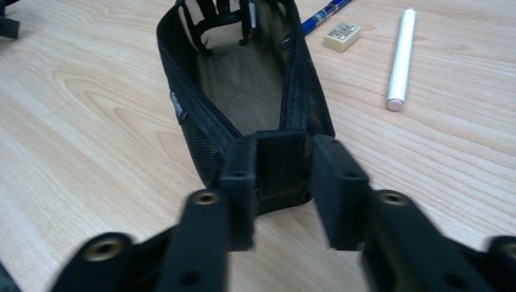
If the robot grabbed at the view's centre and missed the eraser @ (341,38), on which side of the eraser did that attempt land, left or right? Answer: left
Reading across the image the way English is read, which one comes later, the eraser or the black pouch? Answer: the eraser
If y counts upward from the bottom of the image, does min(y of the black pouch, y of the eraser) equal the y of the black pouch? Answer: yes
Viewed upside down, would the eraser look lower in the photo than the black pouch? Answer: yes
